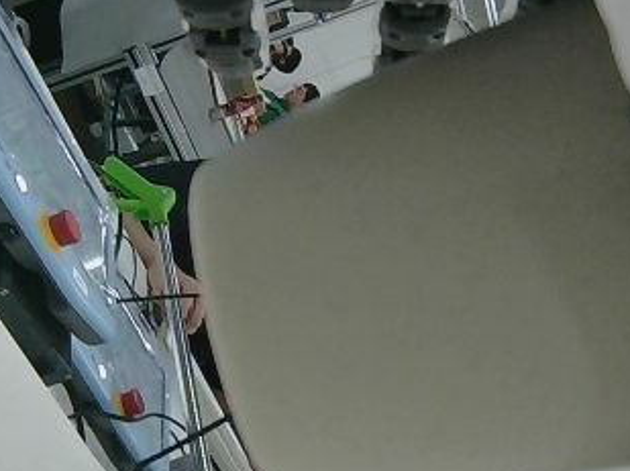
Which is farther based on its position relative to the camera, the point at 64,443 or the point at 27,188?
the point at 27,188

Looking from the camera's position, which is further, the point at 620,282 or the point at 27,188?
the point at 27,188

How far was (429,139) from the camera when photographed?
4.46 inches

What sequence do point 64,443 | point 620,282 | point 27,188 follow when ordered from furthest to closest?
1. point 27,188
2. point 64,443
3. point 620,282

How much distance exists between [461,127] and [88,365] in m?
0.85

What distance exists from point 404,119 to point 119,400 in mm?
890

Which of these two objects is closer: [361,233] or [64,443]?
[361,233]

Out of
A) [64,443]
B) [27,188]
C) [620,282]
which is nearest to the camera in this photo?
[620,282]

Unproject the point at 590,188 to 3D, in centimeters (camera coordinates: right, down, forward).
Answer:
(3.1, -0.5, 10.6)

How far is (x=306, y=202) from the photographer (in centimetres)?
11.7

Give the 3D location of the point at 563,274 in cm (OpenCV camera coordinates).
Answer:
(2.8, 0.4, 10.6)

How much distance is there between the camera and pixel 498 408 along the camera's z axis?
111 mm

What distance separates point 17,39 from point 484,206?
788 millimetres

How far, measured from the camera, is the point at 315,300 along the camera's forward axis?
11.6 cm

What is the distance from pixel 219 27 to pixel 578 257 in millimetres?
92

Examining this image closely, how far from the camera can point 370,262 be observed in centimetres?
11.3

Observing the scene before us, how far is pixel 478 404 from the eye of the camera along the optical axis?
0.11 m

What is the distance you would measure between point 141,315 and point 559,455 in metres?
1.08

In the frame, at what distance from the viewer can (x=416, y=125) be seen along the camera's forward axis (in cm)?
11.5

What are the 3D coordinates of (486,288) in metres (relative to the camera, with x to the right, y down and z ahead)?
(0.020, 0.006, 0.109)

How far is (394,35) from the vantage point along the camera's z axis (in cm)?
18.5

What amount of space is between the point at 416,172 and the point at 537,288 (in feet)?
0.06

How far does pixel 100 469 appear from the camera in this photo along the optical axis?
704mm
